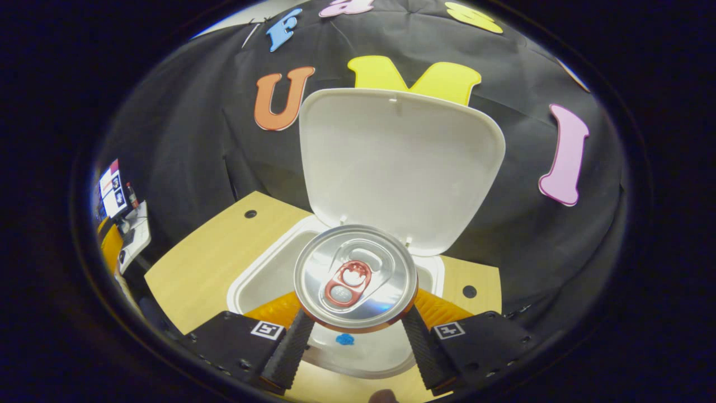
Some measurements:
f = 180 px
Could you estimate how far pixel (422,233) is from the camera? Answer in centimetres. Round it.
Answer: 19 cm
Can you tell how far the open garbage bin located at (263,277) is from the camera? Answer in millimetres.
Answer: 170 mm
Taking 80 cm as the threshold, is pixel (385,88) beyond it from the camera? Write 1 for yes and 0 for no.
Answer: 0
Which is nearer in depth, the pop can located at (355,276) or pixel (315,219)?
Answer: the pop can located at (355,276)
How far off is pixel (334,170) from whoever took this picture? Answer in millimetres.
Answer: 186 mm
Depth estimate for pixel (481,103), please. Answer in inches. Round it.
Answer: 11 in
